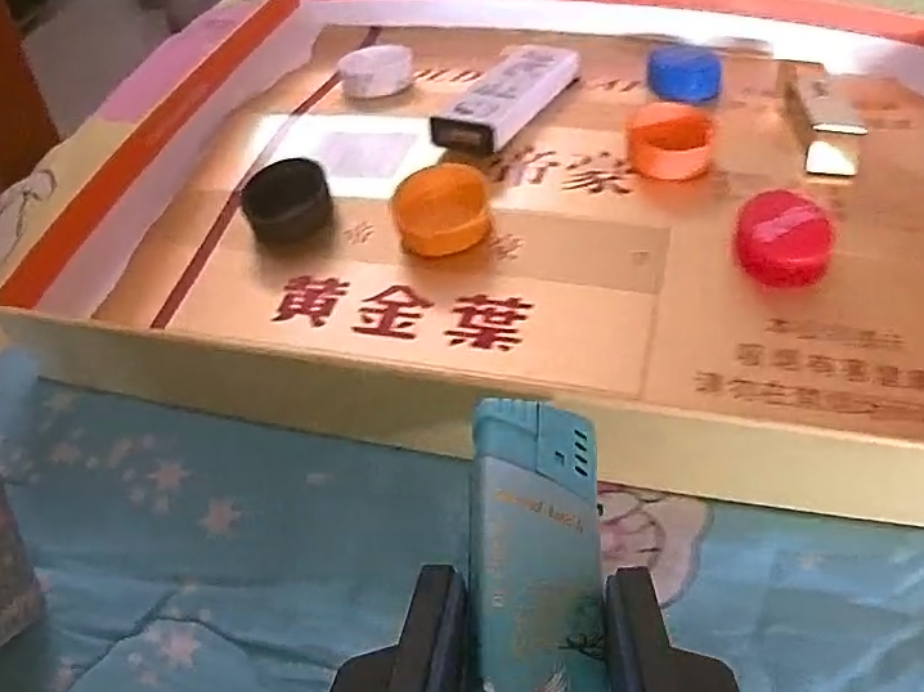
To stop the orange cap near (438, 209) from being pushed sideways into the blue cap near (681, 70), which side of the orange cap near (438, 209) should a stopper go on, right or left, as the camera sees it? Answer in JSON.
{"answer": "right"}

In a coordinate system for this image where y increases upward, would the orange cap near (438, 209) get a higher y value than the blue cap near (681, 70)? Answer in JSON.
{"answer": "no"}

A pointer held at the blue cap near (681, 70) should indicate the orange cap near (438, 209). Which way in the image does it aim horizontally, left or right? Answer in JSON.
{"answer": "left"}

